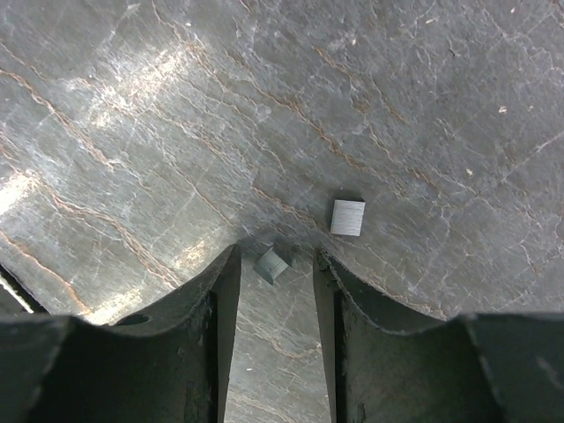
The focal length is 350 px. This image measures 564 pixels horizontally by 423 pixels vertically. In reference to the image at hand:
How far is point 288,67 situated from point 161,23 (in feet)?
0.160

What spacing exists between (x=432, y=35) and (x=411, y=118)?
30mm

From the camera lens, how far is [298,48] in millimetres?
127

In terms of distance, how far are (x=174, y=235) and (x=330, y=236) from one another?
0.068 metres

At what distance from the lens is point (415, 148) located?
138mm

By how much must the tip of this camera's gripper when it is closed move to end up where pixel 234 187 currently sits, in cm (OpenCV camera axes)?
(-1.7, -2.8, -0.5)

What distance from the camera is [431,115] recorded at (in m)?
0.134

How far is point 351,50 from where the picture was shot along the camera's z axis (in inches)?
5.00

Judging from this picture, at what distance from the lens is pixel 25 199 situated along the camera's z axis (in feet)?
0.485

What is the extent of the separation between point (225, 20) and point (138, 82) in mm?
40

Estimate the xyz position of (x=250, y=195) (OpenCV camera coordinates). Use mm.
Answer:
(-13, -7, 145)

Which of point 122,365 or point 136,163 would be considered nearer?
point 122,365

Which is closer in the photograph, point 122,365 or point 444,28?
point 122,365

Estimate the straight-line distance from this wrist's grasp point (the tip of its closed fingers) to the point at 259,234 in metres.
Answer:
0.011

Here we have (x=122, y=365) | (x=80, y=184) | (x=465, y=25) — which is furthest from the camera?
(x=80, y=184)

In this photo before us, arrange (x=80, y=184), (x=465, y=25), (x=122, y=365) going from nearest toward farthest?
(x=122, y=365) → (x=465, y=25) → (x=80, y=184)

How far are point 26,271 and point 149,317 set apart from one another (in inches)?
4.83

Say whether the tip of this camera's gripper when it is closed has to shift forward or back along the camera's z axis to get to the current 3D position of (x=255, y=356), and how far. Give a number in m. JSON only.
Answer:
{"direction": "forward", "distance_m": 0.023}

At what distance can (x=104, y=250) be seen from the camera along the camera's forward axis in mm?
155

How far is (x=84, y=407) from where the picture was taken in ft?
0.121

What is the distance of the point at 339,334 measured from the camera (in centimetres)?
8.4

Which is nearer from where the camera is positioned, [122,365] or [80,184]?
[122,365]

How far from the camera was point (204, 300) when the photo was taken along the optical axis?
88mm

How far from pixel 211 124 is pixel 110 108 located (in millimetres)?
40

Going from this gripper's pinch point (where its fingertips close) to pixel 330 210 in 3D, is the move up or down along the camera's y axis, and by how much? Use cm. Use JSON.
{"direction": "up", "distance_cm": 1.9}

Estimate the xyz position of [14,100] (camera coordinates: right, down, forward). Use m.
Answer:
(-0.105, -0.044, 0.135)

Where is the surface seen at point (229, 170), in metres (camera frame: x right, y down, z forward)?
(-0.021, -0.017, 0.142)
